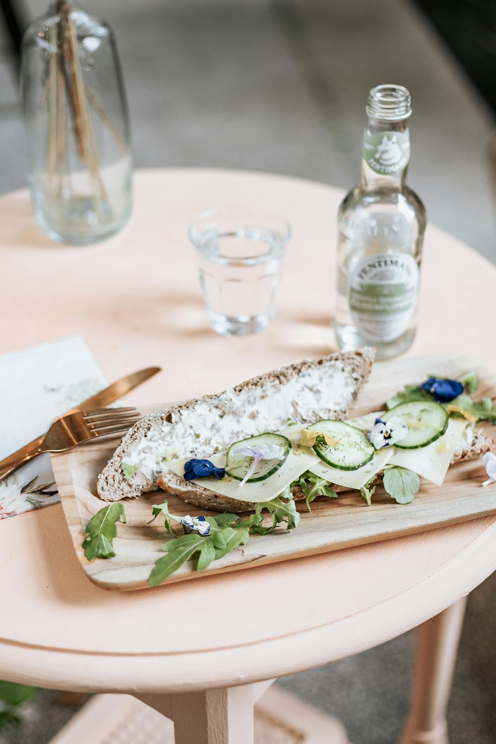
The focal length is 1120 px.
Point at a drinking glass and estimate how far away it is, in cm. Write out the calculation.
Position in the image: (240, 266)
Endpoints: (239, 207), (240, 335)
Apparent size = √((240 - 239)² + (335 - 207)²) = 128 px
True size ≈ 9.8 cm
Depth = focal length · true size / apparent size = 1120 · 9.8 / 128 = 85.8 cm
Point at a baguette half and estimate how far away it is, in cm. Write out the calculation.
Position in the image: (233, 425)
Endpoints: (99, 485), (373, 358)
Apparent size = √((373 - 99)² + (485 - 358)²) = 302 px
True size ≈ 19.3 cm
Depth = focal length · true size / apparent size = 1120 · 19.3 / 302 = 71.6 cm
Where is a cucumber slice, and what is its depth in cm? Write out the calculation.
Position in the image: (345, 447)
Endpoints: (308, 426), (369, 461)
Apparent size = √((369 - 308)² + (461 - 426)²) = 70 px
True size ≈ 4.3 cm
Depth = focal length · true size / apparent size = 1120 · 4.3 / 70 = 68.8 cm
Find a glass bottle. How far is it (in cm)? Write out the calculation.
Position in the image: (381, 234)
Endpoints: (377, 357), (390, 85)
Apparent size = √((390 - 377)² + (357 - 85)²) = 272 px
True size ≈ 18.9 cm
Depth = focal length · true size / apparent size = 1120 · 18.9 / 272 = 77.8 cm
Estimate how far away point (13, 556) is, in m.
0.665
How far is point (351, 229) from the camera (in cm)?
79.0
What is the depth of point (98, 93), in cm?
89.8
